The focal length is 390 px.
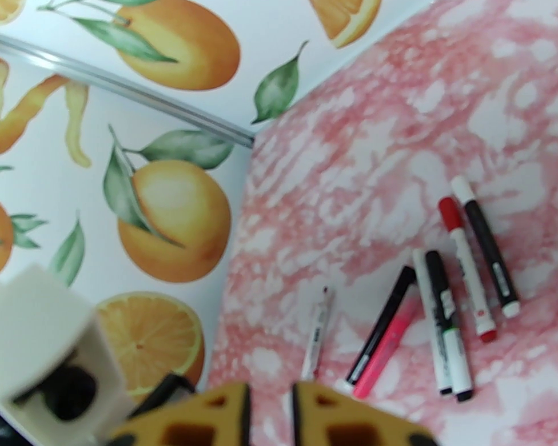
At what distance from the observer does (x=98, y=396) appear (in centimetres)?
9.7

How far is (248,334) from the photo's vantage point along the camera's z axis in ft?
2.020

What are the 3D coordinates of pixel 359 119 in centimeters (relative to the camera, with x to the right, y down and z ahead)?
(11.7, -14.8, 52.8)

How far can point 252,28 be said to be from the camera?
1.980 feet

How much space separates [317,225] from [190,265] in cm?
38.3

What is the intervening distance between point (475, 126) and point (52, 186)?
0.758 metres

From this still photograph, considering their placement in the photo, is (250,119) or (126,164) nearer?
(126,164)

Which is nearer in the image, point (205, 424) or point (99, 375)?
point (205, 424)

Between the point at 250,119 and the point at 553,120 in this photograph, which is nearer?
the point at 553,120

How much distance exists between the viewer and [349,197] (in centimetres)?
49.7

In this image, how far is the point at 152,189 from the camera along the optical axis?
0.808 metres

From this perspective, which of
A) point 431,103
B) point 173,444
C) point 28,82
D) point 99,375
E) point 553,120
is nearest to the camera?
point 173,444

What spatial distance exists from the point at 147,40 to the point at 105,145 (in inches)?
9.94

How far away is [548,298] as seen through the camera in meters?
0.228

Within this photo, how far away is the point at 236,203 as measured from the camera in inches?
35.74

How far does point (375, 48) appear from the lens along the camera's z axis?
54.2 centimetres

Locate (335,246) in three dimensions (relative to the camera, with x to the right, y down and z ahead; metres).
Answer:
(0.073, 0.030, 0.492)

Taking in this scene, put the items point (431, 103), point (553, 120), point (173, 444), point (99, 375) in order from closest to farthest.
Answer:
point (173, 444), point (99, 375), point (553, 120), point (431, 103)

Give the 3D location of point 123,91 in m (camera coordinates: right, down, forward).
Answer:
(-0.355, -0.301, 0.785)

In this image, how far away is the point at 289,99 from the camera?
2.569 feet

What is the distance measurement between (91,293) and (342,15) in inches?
27.51

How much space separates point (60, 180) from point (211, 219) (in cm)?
35.6

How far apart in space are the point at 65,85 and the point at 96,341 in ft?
2.798
